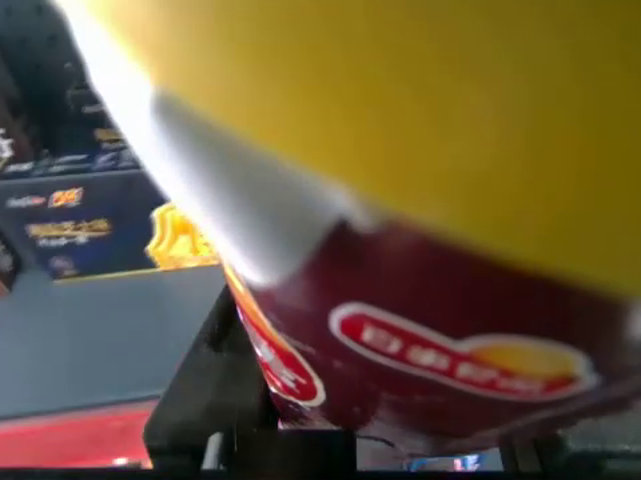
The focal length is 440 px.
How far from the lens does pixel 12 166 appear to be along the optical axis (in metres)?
0.30

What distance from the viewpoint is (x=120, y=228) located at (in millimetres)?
319

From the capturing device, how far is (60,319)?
12.86 inches

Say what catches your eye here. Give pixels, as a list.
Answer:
- held chip can (450, 360)

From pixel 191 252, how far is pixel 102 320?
8.0 cm

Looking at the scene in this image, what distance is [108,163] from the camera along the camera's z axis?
0.30 meters

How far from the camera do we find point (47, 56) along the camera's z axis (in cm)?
38.1

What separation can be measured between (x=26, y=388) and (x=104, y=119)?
0.22 meters

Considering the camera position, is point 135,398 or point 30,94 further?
point 30,94

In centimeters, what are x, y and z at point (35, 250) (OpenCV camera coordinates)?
(-20.4, 0.7, 32.2)

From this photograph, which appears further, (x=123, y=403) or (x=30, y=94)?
(x=30, y=94)

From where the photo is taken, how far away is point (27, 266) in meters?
0.36

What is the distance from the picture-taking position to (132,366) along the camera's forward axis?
299mm

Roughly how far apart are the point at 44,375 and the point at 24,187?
12.5 cm

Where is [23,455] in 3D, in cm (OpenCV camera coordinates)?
(-19.1, 13.9, 28.7)

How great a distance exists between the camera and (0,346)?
312 millimetres

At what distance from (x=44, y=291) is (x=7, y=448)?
11.2 centimetres
